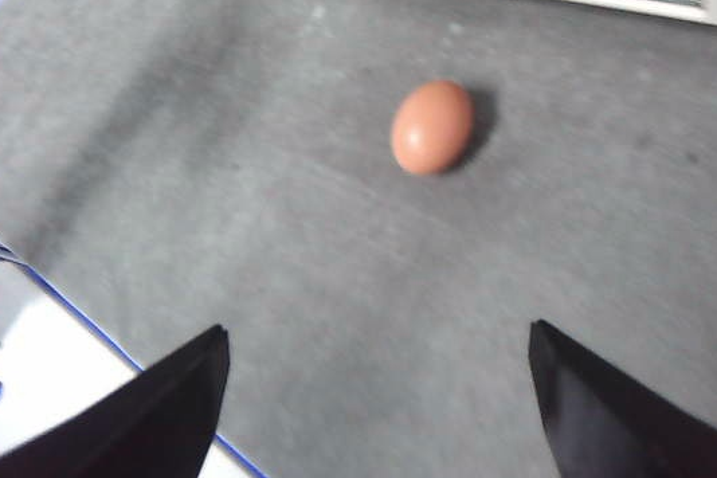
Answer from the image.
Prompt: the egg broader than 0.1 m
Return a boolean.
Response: false

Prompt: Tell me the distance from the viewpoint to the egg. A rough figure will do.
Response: about 0.34 m

